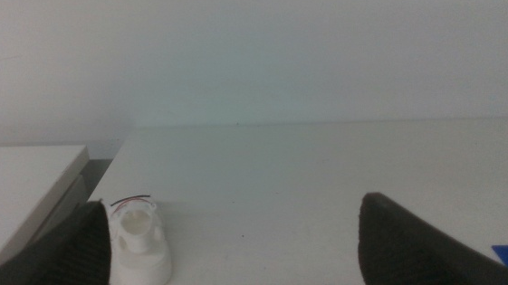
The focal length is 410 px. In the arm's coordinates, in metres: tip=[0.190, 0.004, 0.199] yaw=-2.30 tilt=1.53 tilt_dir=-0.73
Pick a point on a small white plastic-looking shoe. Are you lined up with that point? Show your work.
Small white plastic-looking shoe: pixel (141, 266)
Where the gripper would land if lowered straight down: below the picture
Offset right in the picture: about -0.078 m
Offset up in the picture: about 0.167 m
Picture right, in the arm's axes = (cos(yaw), sin(yaw)) = (cos(-2.30), sin(-2.30)) = (-0.666, -0.746)
Picture up, in the arm's axes = (-sin(yaw), cos(yaw)) = (0.746, -0.666)
Move = offset right * picture right + offset up * picture up = -0.078 * (-0.666, -0.746) + 0.167 * (0.746, -0.666) = (0.177, -0.053) m
New position = tip + move = (0.190, 0.004) + (0.177, -0.053) = (0.367, -0.049) m
Distance to move = sqrt(0.177^2 + (-0.053)^2) = 0.185 m
Lined up (within 0.02 m)? 0.185 >= 0.02, so no
